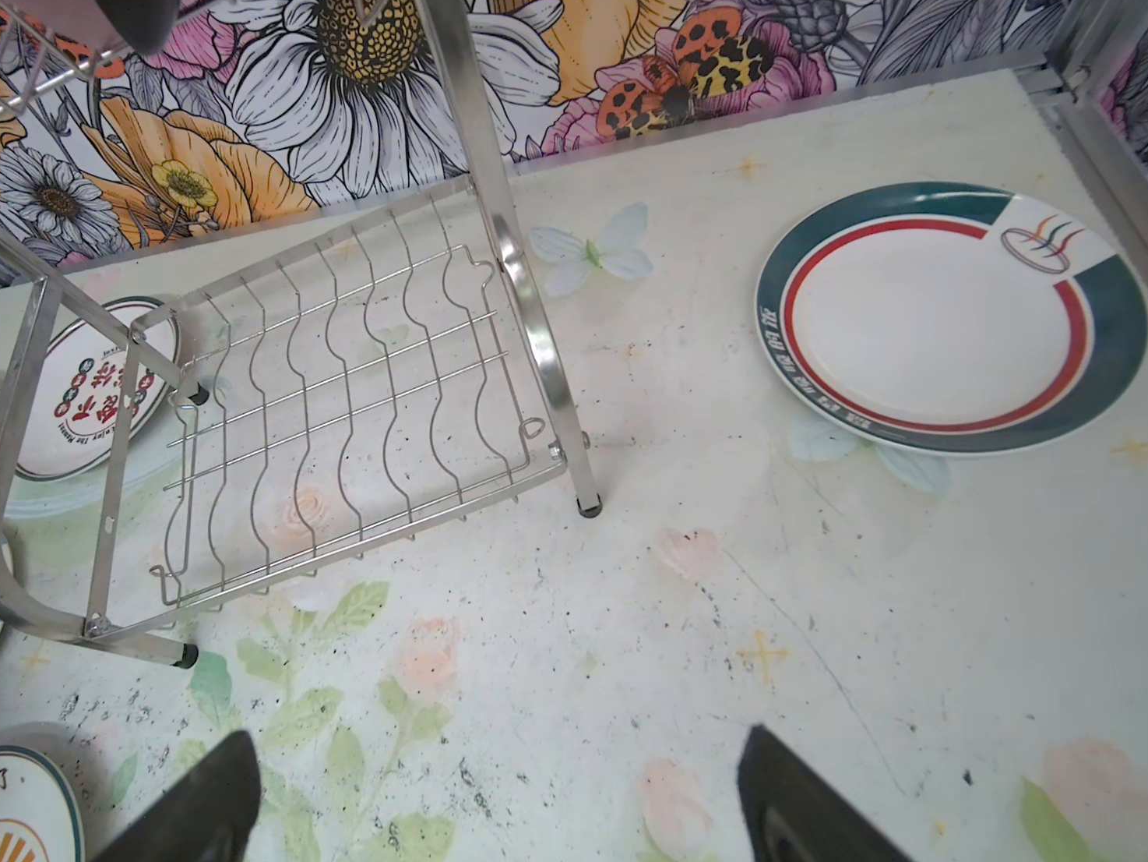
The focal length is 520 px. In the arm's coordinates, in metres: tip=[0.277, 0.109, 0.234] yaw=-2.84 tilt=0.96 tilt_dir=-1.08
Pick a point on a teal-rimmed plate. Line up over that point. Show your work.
Teal-rimmed plate: pixel (950, 316)
Going straight down, the gripper lands at: (606, 747)
Gap right in the image ≈ 0.241 m
Gap up in the image ≈ 0.234 m
Image right, in the arm's axes = (cos(yaw), sin(yaw)) = (cos(-2.84), sin(-2.84)) = (-0.955, -0.297)
Image up, in the arm's axes = (-sin(yaw), cos(yaw)) = (0.297, -0.955)
Move = gap right × image right + gap up × image up = 0.241 × (-0.955, -0.297) + 0.234 × (0.297, -0.955) = (-0.161, -0.295) m
New position = tip + move = (0.277, 0.109) + (-0.161, -0.295) = (0.116, -0.186) m
Length of the move = √((-0.161)² + (-0.295)²) = 0.336 m
Lined up before moving (within 0.02 m)? 0.336 ≥ 0.02, so no
